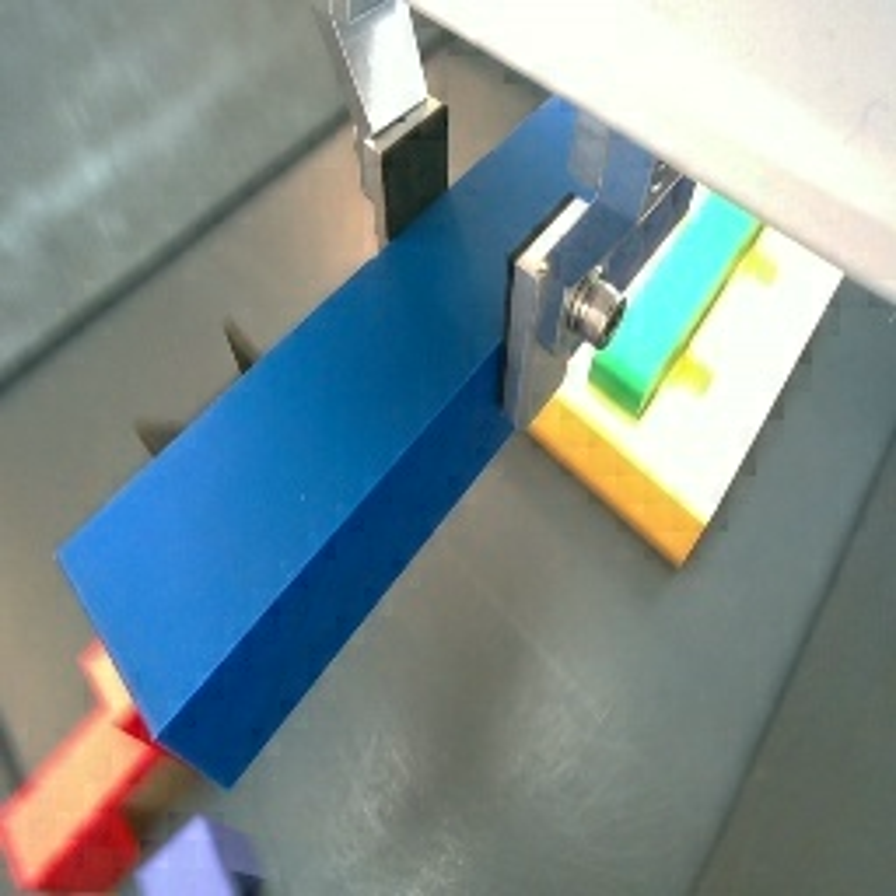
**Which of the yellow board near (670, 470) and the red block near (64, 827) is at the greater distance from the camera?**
yellow board

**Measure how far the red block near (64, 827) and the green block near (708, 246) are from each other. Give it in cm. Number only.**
43.9

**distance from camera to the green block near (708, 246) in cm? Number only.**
36.7

